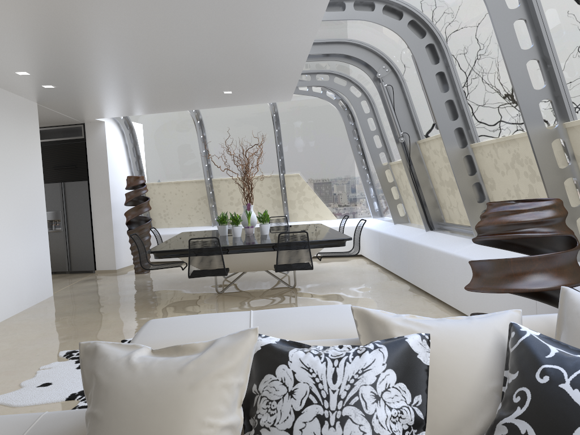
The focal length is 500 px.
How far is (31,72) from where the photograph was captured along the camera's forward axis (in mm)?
5773

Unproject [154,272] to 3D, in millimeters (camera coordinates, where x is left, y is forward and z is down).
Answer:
(2556, 9466, 1030)

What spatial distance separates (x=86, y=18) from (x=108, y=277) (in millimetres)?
5854

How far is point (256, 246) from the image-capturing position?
19.7ft

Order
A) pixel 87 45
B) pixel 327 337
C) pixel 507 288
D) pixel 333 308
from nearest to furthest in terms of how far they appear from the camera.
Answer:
pixel 327 337
pixel 333 308
pixel 507 288
pixel 87 45

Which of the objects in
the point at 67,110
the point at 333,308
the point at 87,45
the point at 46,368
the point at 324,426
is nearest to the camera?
the point at 324,426

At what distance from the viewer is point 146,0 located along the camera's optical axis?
153 inches

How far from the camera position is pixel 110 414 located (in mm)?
1368

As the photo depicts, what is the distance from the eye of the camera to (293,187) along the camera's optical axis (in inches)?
404

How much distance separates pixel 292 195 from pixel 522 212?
25.2 feet

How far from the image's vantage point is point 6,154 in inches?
255

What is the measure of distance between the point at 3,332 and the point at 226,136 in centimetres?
580

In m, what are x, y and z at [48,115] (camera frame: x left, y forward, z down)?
(4.14, 8.60, -1.74)

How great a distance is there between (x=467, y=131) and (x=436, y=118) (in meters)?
0.35

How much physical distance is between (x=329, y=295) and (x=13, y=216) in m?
4.24

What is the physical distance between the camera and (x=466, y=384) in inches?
58.5

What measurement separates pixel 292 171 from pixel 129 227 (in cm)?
335

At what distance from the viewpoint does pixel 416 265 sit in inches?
252

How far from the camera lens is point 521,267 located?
2.73 m

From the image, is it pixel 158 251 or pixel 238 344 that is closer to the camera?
pixel 238 344

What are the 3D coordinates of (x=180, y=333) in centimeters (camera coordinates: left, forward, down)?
(42, 193, 44)

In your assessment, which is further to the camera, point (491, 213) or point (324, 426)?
point (491, 213)

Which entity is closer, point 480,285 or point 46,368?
point 480,285
